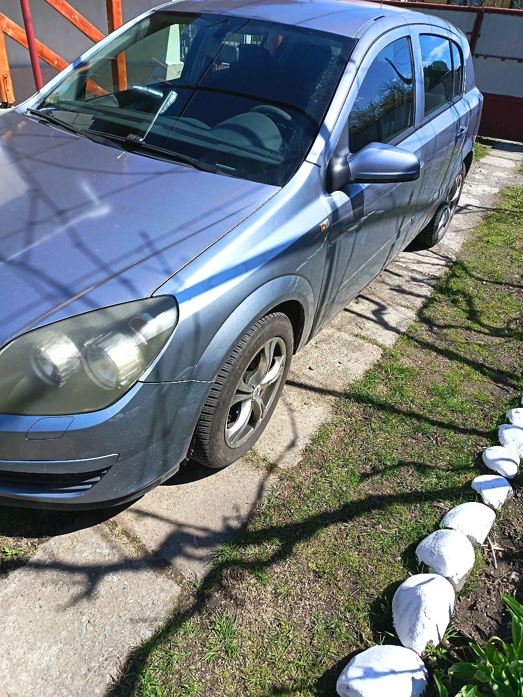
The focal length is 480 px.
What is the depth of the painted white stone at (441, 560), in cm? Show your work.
Edges: (420, 542), (466, 579)
Real size: about 19.6 cm
Size in the image = sqrt((466 - 420)^2 + (579 - 542)^2) = 59 px
Depth = focal length * real size / size in the image = 480 * 19.6 / 59 = 159.5 cm
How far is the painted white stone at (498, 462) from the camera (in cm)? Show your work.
Edges: (482, 452), (517, 471)
Real size: about 16.4 cm
Size in the image = sqrt((517 - 482)^2 + (471 - 452)^2) = 40 px
Depth = focal length * real size / size in the image = 480 * 16.4 / 40 = 196.8 cm
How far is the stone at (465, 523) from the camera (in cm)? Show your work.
Edges: (446, 513), (487, 535)
Real size: about 16.7 cm
Size in the image = sqrt((487 - 446)^2 + (535 - 513)^2) = 47 px
Depth = focal length * real size / size in the image = 480 * 16.7 / 47 = 170.6 cm
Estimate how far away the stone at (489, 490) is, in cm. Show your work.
Edges: (477, 476), (501, 507)
Real size: about 15.0 cm
Size in the image = sqrt((501 - 477)^2 + (507 - 476)^2) = 39 px
Depth = focal length * real size / size in the image = 480 * 15.0 / 39 = 184.6 cm
